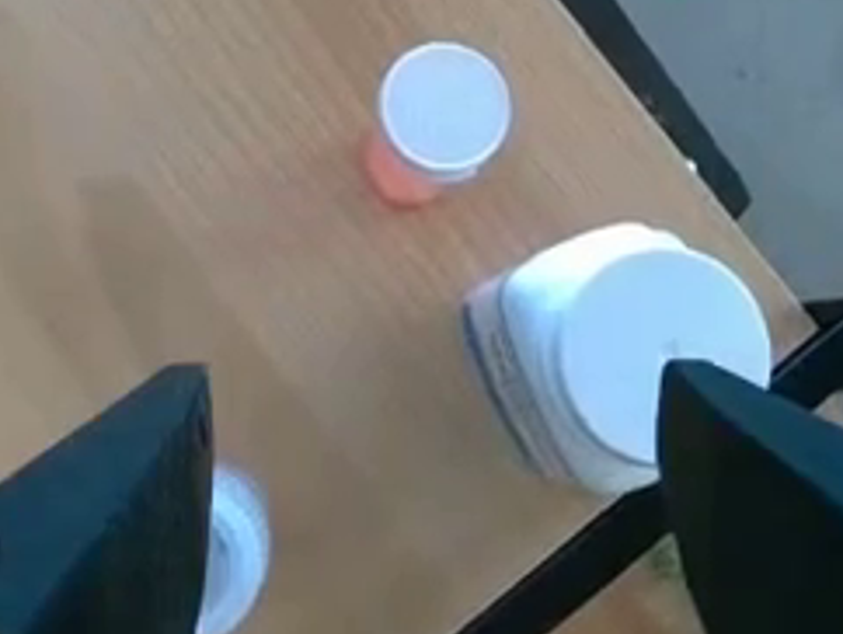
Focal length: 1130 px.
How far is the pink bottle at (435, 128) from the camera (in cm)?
22.4
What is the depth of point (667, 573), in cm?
43.1
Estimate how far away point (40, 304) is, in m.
0.276
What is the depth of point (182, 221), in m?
0.281
